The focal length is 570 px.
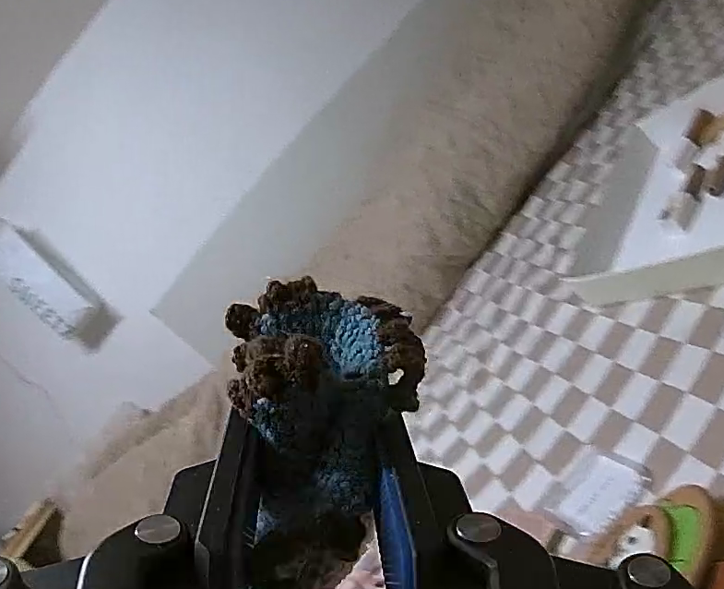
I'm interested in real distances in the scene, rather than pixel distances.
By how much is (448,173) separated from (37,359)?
1087 millimetres

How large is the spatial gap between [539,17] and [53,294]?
1.183m

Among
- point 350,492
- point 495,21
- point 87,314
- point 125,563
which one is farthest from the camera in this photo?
point 87,314

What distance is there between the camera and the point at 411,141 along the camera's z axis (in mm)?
1056

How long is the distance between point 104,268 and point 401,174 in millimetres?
736

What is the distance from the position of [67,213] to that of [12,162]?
0.207 m

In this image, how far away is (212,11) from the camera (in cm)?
117.7

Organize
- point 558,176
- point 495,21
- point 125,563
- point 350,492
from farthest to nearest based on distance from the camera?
point 495,21
point 558,176
point 350,492
point 125,563

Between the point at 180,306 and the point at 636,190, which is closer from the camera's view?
the point at 636,190

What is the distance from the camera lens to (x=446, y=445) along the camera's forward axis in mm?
662

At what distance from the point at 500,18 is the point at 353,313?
1152 millimetres

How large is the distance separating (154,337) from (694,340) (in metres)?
1.166

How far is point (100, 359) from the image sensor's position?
4.225ft

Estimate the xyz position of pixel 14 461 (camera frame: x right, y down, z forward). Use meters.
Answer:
(-0.943, 0.469, 1.307)

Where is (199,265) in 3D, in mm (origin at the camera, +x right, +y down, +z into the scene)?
(-372, -66, 1272)

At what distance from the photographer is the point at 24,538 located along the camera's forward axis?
1077 mm

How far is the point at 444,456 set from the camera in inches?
25.53

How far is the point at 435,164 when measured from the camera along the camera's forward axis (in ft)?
3.167

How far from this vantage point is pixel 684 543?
0.844 ft

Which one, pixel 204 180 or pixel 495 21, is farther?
pixel 204 180

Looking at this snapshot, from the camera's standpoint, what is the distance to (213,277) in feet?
4.198

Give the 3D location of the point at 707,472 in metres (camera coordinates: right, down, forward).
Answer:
(0.237, 0.121, 0.322)
